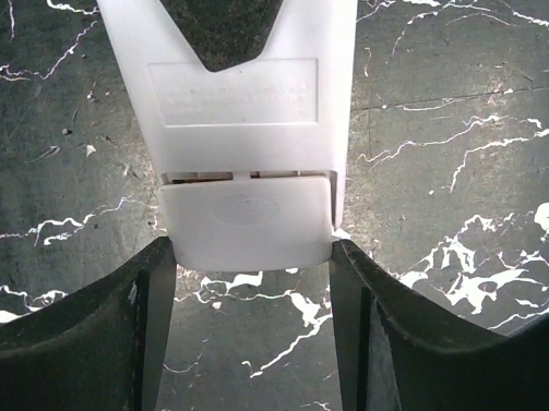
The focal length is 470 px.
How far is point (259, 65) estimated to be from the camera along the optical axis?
0.102m

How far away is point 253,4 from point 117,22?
0.030 m

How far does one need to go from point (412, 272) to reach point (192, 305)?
4.39 inches

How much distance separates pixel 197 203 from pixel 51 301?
14.8cm

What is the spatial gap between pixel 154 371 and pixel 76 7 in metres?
0.171

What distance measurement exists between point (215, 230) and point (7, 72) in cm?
15.1

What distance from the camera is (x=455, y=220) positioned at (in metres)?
0.232

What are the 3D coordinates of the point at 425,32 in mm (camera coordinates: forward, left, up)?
(214, -69, 80)

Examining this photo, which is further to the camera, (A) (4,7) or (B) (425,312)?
(A) (4,7)

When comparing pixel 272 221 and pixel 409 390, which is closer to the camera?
pixel 409 390

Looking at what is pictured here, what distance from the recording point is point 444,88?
21.9 centimetres

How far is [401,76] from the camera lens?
218 millimetres

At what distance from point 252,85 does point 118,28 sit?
0.030 metres

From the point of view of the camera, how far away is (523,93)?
0.719 ft

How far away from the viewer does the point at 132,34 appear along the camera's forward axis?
96mm

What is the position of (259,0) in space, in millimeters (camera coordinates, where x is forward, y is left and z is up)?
(83, 3, 37)

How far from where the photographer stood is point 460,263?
0.775 feet

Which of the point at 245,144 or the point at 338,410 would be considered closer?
the point at 245,144

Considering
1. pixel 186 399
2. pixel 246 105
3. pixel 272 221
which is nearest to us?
pixel 246 105

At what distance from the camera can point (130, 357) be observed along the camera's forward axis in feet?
0.335

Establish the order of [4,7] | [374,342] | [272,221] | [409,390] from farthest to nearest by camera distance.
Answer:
[4,7] → [272,221] → [374,342] → [409,390]

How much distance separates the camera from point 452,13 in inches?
8.35

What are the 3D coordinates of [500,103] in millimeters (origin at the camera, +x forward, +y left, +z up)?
(220, -107, 48)
